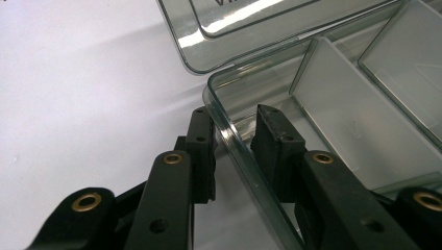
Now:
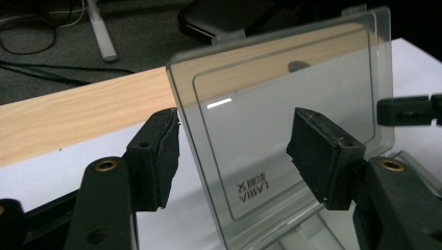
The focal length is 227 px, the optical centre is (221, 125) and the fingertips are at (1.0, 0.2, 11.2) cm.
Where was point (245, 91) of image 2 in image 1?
out of view
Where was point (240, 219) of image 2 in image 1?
[217, 36]
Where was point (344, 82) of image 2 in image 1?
out of view
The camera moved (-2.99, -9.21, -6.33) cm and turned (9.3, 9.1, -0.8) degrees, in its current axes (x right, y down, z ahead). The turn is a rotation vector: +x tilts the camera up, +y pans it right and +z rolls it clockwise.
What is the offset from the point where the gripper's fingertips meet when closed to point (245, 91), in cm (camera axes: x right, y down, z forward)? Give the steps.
In image 1: out of view, so can't triangulate
Estimated depth ≈ 15.4 cm
Right of the camera = (x - centre x) * depth / focal length = (245 - 221) * 15.4 / 227 = 1.6 cm
Down from the camera = (y - centre y) * depth / focal length = (91 - 125) * 15.4 / 227 = -2.3 cm
Offset = (right, down, depth) - fingertips = (1.6, -2.3, 15.4) - (1.0, 0.2, 11.2) = (0.6, -2.5, 4.2) cm
Between the fingers? no
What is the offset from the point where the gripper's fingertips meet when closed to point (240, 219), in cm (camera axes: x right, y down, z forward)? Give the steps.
In image 1: (217, 36)
Lens distortion: small
Corrected for the turn = (217, 36) rotated by (-9.3, -9.1, 0.8) degrees = (182, 75)
Disparity in y = 75 - 219 = -144 px
Pixels from centre = 75 - 125 = -50 px
Depth = (focal length * move down - pixels from centre * move ahead) / disparity = (227 * (-9.21) - (-50) * (-6.33)) / (-144) = (-2090.67 - 316.5) / (-144) = -2407.17 / (-144) = 16.7 cm
Right of the camera = (x - centre x) * depth / focal length = (240 - 221) * 16.7 / 227 = 1.4 cm
Down from the camera = (y - centre y) * depth / focal length = (219 - 125) * 16.7 / 227 = 6.9 cm
Offset = (right, down, depth) - fingertips = (1.4, 6.9, 16.7) - (1.0, 0.2, 11.2) = (0.4, 6.7, 5.5) cm
Between the fingers? no
